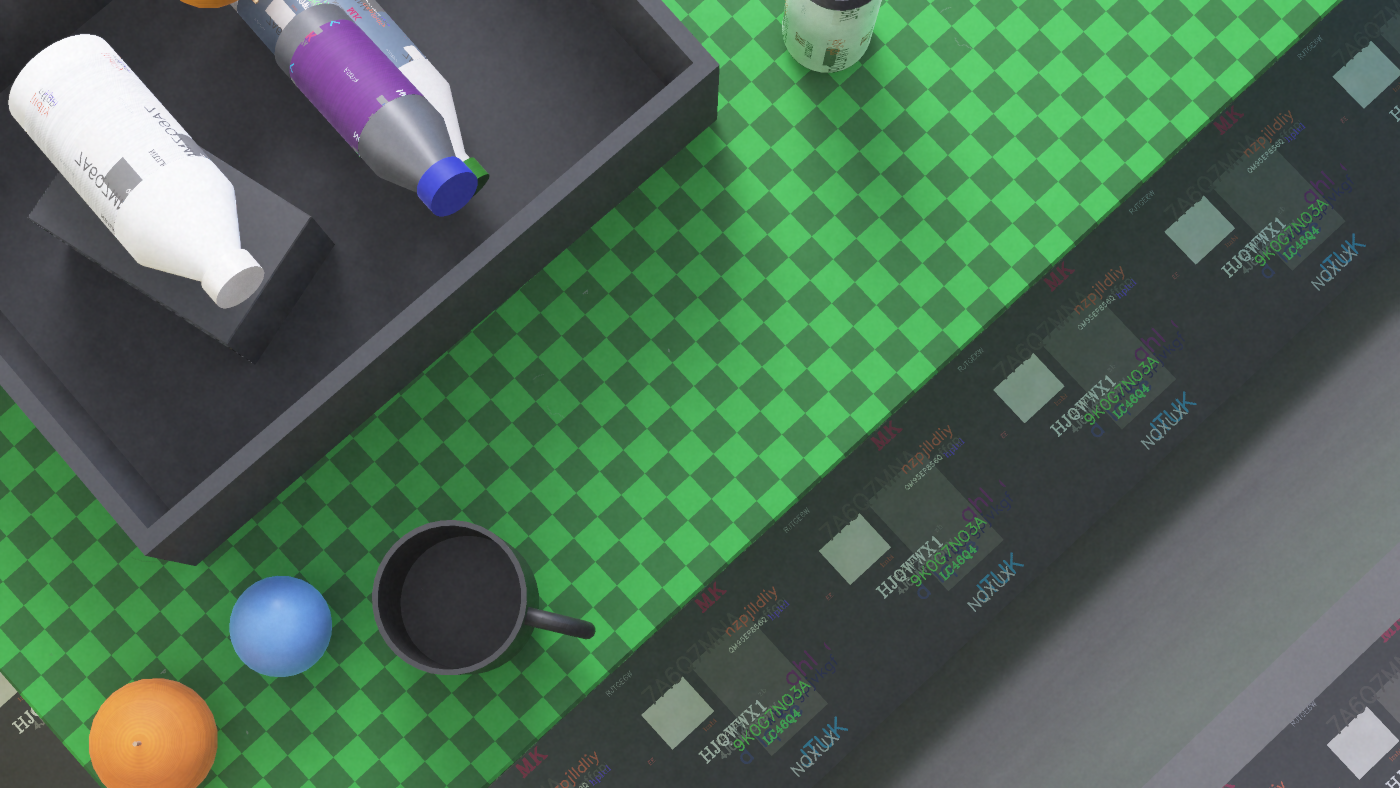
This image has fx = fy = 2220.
[INFO] the mug @ [460, 600] observed depth (metres): 1.27
[INFO] the ball @ [280, 626] distance from viewpoint (metres): 1.22
[INFO] the bottle @ [134, 166] camera depth (metres): 1.14
[INFO] dist the ball @ [280, 626] to the bottle @ [134, 166] (metres): 0.26
